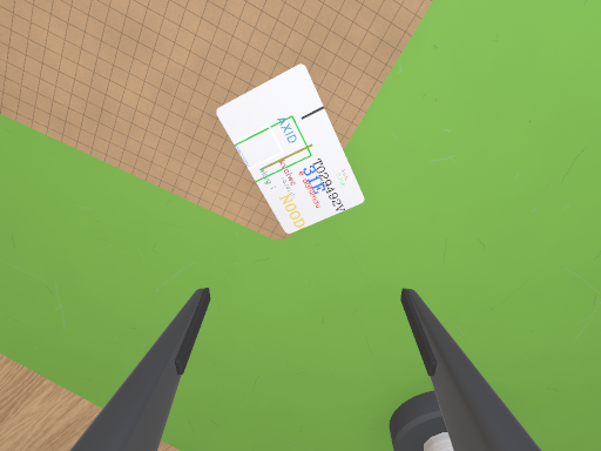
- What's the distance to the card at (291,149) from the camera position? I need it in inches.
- approximately 8.0 inches
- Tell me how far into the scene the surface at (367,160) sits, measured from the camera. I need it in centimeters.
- approximately 20.7 centimeters
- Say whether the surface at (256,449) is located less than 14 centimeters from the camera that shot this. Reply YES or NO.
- NO
